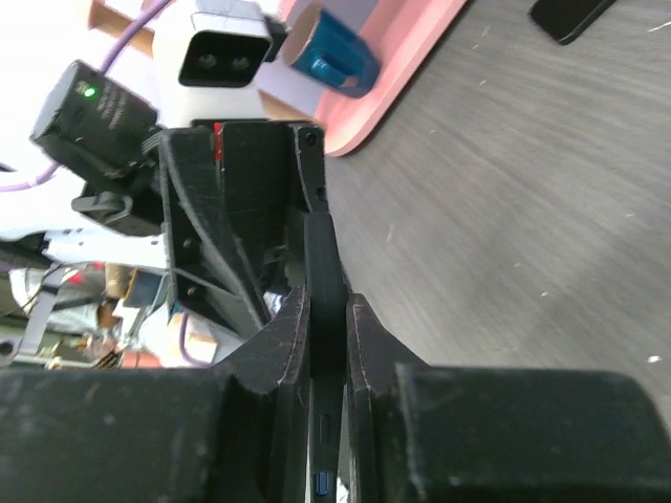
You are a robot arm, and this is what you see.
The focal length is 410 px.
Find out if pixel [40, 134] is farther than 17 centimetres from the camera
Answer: Yes
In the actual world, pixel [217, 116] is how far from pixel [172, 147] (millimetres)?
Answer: 44 millimetres
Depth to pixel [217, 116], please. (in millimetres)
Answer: 227 millimetres
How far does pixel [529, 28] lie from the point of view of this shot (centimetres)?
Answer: 39.1 centimetres
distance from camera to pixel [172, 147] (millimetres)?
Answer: 194 millimetres
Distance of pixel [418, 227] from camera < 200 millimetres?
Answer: No
